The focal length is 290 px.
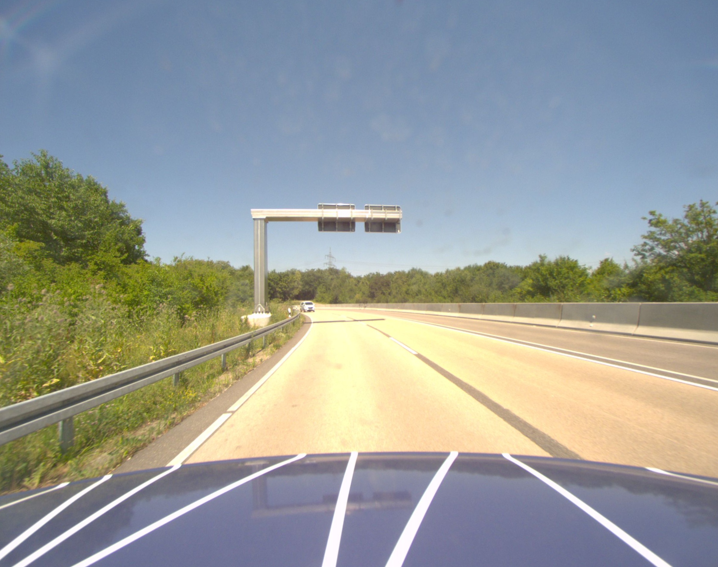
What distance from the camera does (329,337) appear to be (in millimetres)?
14181

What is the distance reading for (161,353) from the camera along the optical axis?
7182mm

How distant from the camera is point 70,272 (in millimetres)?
14304

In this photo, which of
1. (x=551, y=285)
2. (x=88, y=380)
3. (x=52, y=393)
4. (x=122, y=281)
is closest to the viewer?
(x=52, y=393)

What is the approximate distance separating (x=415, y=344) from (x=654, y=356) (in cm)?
638

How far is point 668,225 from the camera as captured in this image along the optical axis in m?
17.1

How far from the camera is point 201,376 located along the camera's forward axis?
6567 millimetres

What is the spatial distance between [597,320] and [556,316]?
2245mm

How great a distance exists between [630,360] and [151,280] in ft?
70.4

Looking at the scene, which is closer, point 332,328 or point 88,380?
point 88,380

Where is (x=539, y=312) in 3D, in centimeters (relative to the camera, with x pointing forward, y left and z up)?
(1537, -933, -154)

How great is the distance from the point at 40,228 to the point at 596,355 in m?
23.4

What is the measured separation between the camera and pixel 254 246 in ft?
64.6

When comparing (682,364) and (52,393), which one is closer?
(52,393)

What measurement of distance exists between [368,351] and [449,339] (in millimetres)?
3905

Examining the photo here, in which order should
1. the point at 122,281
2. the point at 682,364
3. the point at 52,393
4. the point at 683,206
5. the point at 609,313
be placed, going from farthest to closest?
the point at 683,206 → the point at 122,281 → the point at 609,313 → the point at 682,364 → the point at 52,393

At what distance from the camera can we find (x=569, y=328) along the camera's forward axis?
13.1 meters

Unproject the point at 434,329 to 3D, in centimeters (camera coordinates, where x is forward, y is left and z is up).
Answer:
(1566, -403, -250)

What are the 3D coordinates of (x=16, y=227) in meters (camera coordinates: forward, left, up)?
(13.23, 15.40, 2.47)

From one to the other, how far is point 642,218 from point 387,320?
1682 cm

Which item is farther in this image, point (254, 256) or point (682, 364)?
point (254, 256)

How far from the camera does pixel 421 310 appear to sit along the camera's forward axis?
32.6 meters

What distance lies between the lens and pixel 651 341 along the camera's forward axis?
9.60m
